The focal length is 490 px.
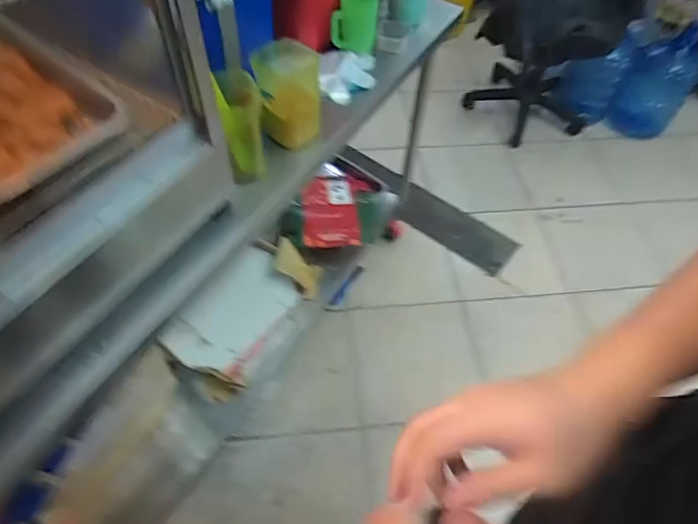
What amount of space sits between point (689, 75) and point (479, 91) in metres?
0.87

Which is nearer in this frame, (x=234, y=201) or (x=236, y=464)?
(x=234, y=201)

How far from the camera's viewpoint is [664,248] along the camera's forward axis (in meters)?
1.82

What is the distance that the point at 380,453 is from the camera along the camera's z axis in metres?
1.38

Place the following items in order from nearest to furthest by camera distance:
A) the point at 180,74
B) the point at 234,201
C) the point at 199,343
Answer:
the point at 180,74 → the point at 234,201 → the point at 199,343

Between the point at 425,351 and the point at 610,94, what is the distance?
149.5 cm

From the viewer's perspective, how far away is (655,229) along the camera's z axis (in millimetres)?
1886

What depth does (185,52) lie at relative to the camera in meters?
0.59

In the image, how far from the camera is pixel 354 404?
146.7 centimetres

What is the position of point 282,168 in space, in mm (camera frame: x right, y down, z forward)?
(-117, -165, 856)

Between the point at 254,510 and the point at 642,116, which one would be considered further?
the point at 642,116

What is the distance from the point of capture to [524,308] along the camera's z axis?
1.70 m

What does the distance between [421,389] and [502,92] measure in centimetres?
150.6

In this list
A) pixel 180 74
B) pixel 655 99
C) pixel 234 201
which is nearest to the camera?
pixel 180 74

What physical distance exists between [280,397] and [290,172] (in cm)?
81.0

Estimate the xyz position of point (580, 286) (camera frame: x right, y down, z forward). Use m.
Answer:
(0.832, 0.087, 1.748)

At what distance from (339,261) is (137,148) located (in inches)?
42.38

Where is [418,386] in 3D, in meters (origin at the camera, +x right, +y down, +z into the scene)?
(0.217, 0.388, 1.520)

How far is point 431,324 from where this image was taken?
162.9 centimetres

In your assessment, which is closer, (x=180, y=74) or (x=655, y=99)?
(x=180, y=74)

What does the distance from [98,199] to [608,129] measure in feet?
7.53

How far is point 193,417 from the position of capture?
130.0cm

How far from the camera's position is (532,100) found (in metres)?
2.27
